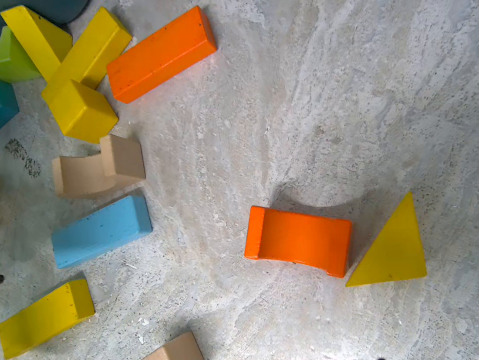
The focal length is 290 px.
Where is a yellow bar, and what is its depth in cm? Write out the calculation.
Position in the image: (63, 308)
Opposite edges: (35, 302), (54, 336)
Apparent size = √((54 − 35)² + (336 − 302)²) = 39 px
True size ≈ 3.1 cm
Depth = focal length × true size / apparent size = 290 × 3.1 / 39 = 23.1 cm
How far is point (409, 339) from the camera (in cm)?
17.4
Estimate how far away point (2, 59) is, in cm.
25.2
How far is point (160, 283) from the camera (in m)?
0.224
